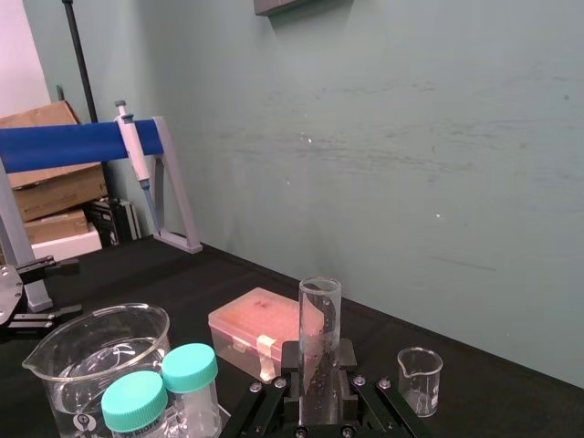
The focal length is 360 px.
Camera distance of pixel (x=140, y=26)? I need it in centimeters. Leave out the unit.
127.5
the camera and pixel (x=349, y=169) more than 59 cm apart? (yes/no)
Yes
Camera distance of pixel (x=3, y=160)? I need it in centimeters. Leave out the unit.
53.3
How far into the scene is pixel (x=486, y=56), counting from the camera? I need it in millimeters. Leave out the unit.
564
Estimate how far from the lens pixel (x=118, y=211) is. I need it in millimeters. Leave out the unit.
1131
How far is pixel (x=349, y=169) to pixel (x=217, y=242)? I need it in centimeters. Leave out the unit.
66.9
